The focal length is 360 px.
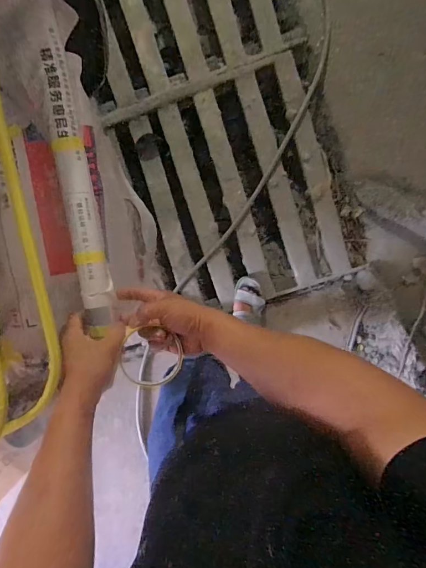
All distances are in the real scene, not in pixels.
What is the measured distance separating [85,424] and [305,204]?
1.08 meters

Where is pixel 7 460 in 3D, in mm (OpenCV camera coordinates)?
(-292, 251, 491)

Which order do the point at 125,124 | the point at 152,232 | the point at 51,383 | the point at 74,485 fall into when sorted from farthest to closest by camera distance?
1. the point at 125,124
2. the point at 152,232
3. the point at 51,383
4. the point at 74,485

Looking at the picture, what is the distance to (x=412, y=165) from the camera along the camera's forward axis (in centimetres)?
125.0

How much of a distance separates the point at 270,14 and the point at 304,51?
163mm

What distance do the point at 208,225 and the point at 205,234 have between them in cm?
3.4

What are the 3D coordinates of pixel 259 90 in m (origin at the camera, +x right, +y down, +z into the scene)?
(0.147, -0.622, 1.192)

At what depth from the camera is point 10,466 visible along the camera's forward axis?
493 mm

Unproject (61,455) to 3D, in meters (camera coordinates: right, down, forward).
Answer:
(-0.156, 0.177, 0.360)

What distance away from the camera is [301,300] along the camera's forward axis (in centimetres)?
129.9

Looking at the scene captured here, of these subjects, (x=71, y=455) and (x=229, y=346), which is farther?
(x=229, y=346)

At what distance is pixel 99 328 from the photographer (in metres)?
0.47

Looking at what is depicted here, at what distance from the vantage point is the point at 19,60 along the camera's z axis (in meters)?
0.44

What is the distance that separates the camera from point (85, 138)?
0.49 metres

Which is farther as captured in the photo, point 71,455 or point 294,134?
point 294,134

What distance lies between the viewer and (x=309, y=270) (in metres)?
1.28

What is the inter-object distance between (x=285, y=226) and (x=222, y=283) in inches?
11.60

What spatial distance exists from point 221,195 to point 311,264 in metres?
0.40

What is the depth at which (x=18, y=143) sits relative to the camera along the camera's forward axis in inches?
18.65

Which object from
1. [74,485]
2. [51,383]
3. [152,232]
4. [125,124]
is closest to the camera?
[74,485]

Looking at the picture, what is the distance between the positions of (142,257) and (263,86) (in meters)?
0.80

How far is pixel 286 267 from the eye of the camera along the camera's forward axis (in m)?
1.30

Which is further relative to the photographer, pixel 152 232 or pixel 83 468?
pixel 152 232
